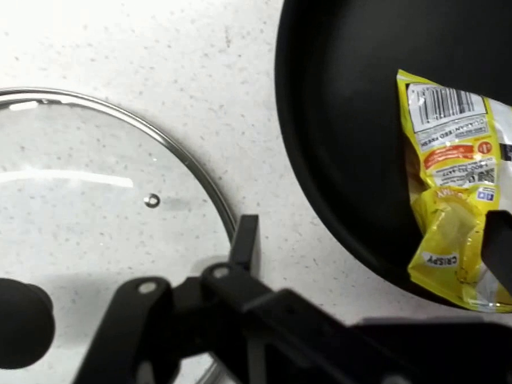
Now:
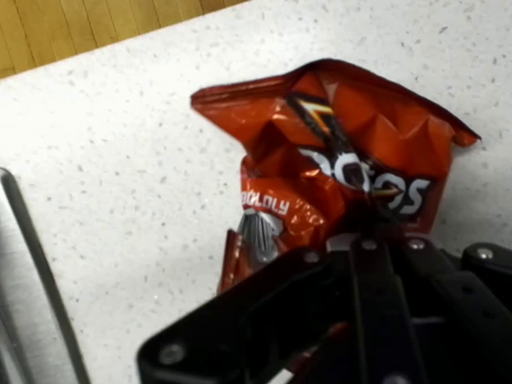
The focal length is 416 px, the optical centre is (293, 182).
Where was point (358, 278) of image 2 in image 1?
on the gripper
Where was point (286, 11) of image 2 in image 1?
out of view
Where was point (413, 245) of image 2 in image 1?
on the gripper
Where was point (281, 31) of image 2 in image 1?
out of view
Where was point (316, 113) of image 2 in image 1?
out of view
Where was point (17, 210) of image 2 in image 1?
out of view
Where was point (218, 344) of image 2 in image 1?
on the gripper
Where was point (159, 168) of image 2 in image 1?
out of view
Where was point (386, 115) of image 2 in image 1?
out of view
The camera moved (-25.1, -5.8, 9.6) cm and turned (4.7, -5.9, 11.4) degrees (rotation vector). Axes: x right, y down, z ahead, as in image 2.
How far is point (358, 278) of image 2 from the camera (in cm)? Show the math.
Match in image 1: it moves with the camera, so can't triangulate
Depth by eye ≈ 10.2 cm
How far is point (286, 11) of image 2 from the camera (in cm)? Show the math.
Match in image 1: out of view, so can't triangulate
Depth by eye ≈ 20.3 cm
